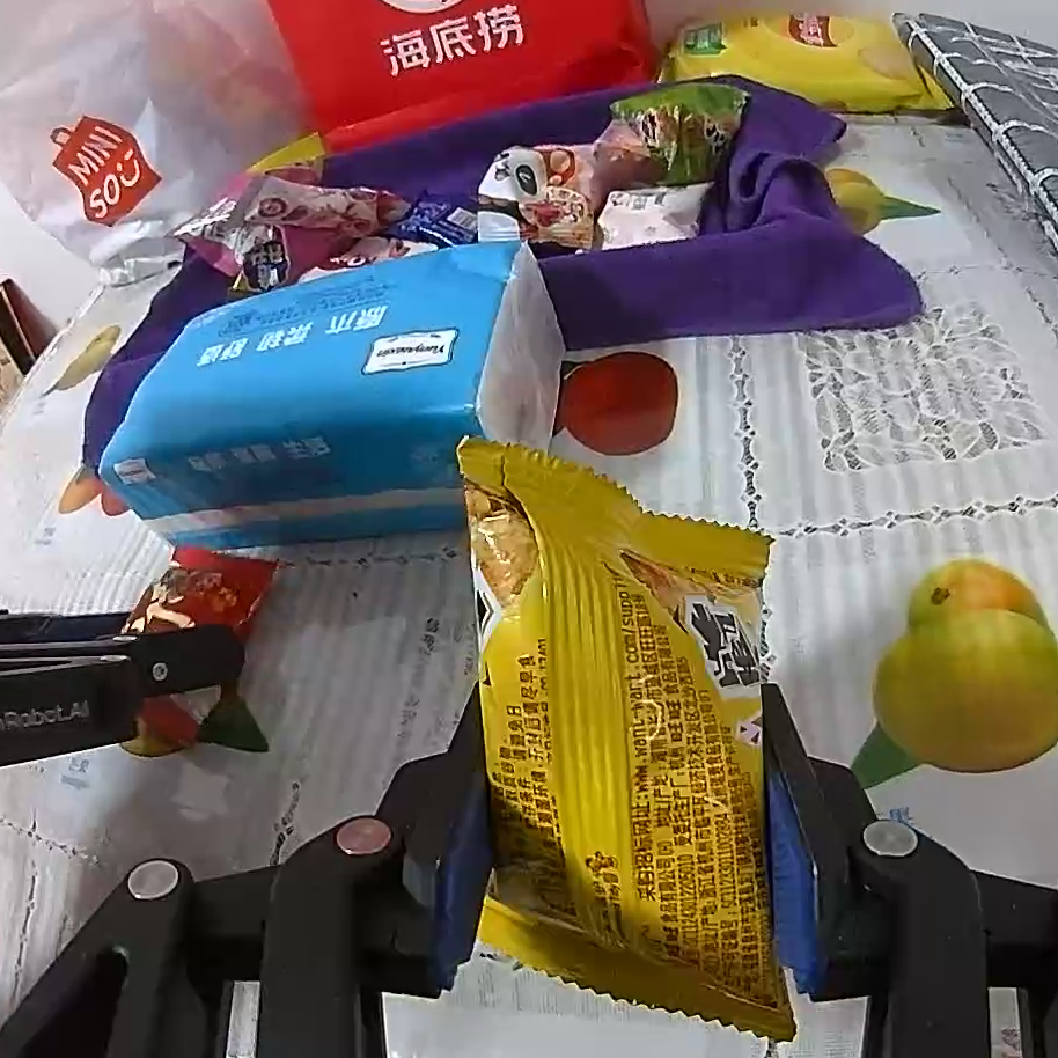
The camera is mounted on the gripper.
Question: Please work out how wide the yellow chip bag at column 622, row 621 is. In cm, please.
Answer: Looks like 3.6 cm.

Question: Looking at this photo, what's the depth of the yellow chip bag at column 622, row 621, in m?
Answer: Roughly 0.089 m.

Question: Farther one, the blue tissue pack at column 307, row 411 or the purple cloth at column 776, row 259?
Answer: the purple cloth

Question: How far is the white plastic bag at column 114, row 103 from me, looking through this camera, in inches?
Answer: Close to 12.9 in.

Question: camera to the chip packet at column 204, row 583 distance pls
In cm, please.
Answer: The chip packet at column 204, row 583 sits about 20.3 cm away.

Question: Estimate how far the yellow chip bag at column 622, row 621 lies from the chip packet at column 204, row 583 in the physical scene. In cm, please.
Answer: My estimate is 17.9 cm.

